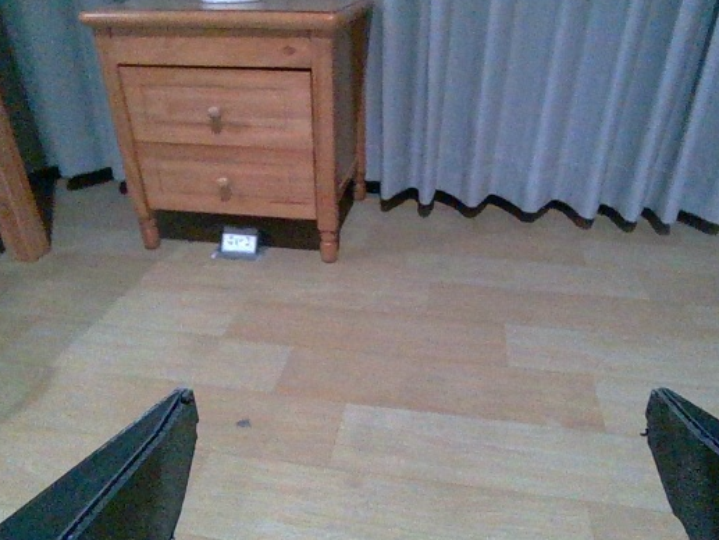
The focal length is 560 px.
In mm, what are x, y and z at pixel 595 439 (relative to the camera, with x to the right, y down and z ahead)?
(345, 247, 790)

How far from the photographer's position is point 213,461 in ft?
2.479

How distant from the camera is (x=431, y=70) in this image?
120.4 cm

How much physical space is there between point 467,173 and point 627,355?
57.8cm

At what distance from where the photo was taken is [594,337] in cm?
100.3

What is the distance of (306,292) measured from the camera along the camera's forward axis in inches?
44.50

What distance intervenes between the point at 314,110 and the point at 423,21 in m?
0.363

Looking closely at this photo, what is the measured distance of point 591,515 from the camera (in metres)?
0.677

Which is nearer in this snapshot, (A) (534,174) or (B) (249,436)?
(B) (249,436)

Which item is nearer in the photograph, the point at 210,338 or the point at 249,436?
the point at 249,436

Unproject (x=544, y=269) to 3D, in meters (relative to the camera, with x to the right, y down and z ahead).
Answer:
(0.406, -0.001, 1.205)

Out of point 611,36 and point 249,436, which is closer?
point 249,436

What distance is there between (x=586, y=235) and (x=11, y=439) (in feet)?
4.032

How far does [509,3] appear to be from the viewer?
44.32 inches

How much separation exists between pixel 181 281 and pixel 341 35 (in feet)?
1.917

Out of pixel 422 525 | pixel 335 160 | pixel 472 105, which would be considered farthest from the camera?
pixel 472 105

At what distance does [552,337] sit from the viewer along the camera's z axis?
100.4 cm

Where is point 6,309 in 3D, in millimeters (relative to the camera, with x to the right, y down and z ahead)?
(-689, 78, 1086)

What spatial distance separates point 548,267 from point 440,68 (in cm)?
49.4

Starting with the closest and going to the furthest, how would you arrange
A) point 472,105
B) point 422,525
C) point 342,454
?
point 422,525
point 342,454
point 472,105

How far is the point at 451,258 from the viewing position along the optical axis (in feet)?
4.089

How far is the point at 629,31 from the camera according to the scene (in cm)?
109.9

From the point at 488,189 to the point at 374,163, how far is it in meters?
0.295
